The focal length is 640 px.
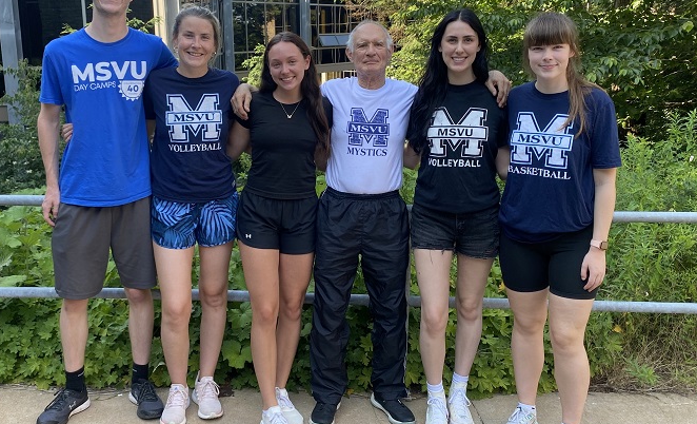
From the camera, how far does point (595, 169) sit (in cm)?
273

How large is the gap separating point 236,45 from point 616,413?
25355 millimetres

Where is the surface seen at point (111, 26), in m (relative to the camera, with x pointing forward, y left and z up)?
(3.04, 1.14, 0.88)

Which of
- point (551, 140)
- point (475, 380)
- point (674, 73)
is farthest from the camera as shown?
point (674, 73)

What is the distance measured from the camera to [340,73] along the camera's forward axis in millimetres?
35767

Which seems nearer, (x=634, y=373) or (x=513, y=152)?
(x=513, y=152)

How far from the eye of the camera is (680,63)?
10576 millimetres

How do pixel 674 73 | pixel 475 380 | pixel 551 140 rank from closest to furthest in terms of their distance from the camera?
pixel 551 140
pixel 475 380
pixel 674 73

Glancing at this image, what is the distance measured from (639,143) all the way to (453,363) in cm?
260

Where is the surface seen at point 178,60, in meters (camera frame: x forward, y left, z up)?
(3.31, 0.88, 0.78)

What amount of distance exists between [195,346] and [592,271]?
7.02 ft

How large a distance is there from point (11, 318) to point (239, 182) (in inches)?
92.1

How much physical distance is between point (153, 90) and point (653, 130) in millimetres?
9534

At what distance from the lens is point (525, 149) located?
2.80m

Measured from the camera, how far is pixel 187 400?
329cm

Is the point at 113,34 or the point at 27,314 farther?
the point at 27,314

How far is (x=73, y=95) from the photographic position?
3006 mm

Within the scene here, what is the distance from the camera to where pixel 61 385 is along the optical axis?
11.6 ft

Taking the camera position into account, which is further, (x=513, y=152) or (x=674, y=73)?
(x=674, y=73)

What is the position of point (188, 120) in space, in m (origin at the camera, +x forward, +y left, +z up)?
(3.02, 0.75, 0.43)

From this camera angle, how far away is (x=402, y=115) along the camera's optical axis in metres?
3.11

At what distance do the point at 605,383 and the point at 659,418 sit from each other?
1.21 ft

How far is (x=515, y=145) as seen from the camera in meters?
2.83
